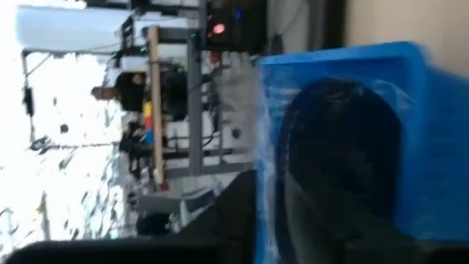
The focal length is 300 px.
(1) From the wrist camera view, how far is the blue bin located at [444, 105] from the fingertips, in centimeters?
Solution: 6.0 cm
